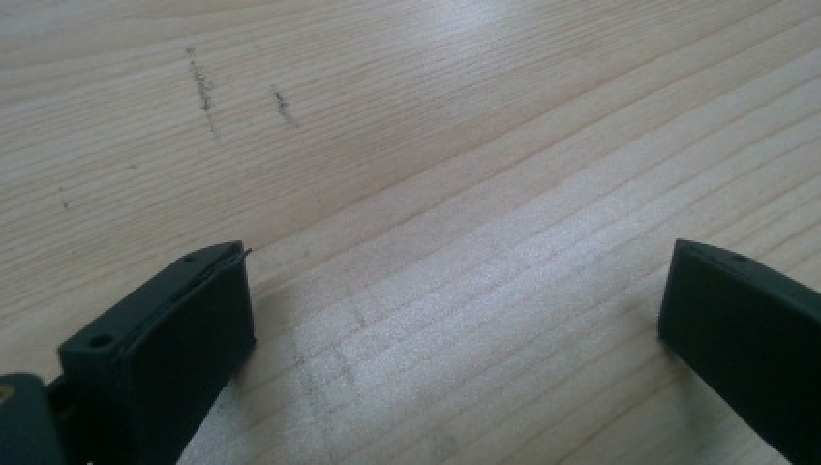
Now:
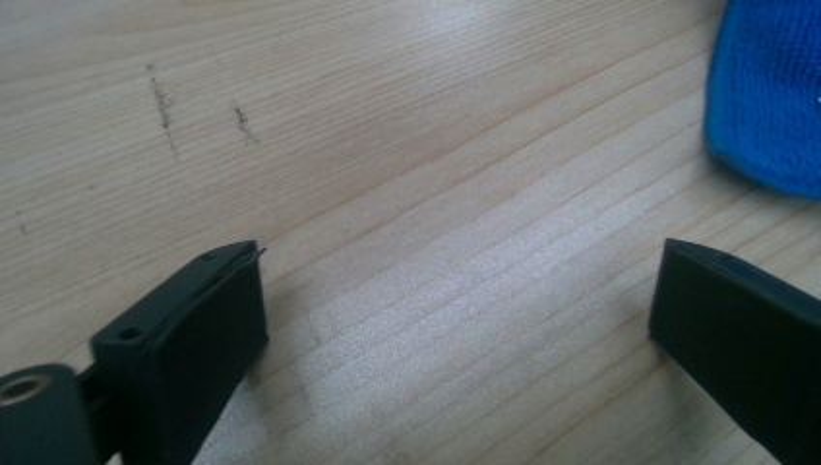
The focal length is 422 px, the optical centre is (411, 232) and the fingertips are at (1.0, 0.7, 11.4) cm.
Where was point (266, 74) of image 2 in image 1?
[305, 60]
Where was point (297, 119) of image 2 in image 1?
[337, 104]
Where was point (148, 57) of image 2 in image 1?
[187, 41]
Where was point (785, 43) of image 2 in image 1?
out of view
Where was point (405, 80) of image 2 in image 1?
[445, 70]
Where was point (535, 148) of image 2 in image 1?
[576, 139]
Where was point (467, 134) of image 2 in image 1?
[508, 124]
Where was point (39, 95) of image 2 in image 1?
[80, 76]
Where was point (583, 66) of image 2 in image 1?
[622, 61]
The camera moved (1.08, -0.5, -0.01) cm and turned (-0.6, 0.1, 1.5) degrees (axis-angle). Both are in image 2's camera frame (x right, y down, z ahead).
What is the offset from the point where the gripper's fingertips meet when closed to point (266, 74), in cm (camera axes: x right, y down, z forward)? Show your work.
Same point in image 1: (305, 60)
Lens distortion: small
With the camera's turn undone = (305, 60) rotated by (0.6, -0.1, -1.5) degrees = (299, 58)
Disparity in x = 299 - 266 = 33 px
Pixels from centre = 299 - 411 = -112 px
Depth = (focal length * move right - pixels from centre * move ahead) / disparity = (422 * 1.08 - (-112) * (-0.01)) / 33 = (455.76 - 1.12) / 33 = 454.64 / 33 = 13.8 cm
Right of the camera = (x - centre x) * depth / focal length = (266 - 411) * 13.8 / 422 = -4.7 cm
Down from the camera = (y - centre y) * depth / focal length = (74 - 232) * 13.8 / 422 = -5.2 cm
Offset = (right, down, depth) - fingertips = (-4.7, -5.2, 13.8) - (1.0, 0.7, 11.4) = (-5.7, -5.9, 2.4) cm
If I closed now, would that point be between the fingertips? no
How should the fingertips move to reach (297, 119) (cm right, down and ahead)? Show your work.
Same point in image 1: (337, 104)
Lens distortion: small
With the camera's turn undone = (337, 104) rotated by (0.6, -0.1, -1.5) degrees = (333, 101)
Disparity in x = 333 - 297 = 36 px
Pixels from centre = 333 - 411 = -78 px
Depth = (focal length * move right - pixels from centre * move ahead) / disparity = (422 * 1.08 - (-78) * (-0.01)) / 36 = (455.76 - 0.78) / 36 = 454.98 / 36 = 12.6 cm
Right of the camera = (x - centre x) * depth / focal length = (297 - 411) * 12.6 / 422 = -3.4 cm
Down from the camera = (y - centre y) * depth / focal length = (119 - 232) * 12.6 / 422 = -3.4 cm
Offset = (right, down, depth) - fingertips = (-3.4, -3.4, 12.6) - (1.0, 0.7, 11.4) = (-4.4, -4.1, 1.2) cm
If I closed now, would that point be between the fingertips? no
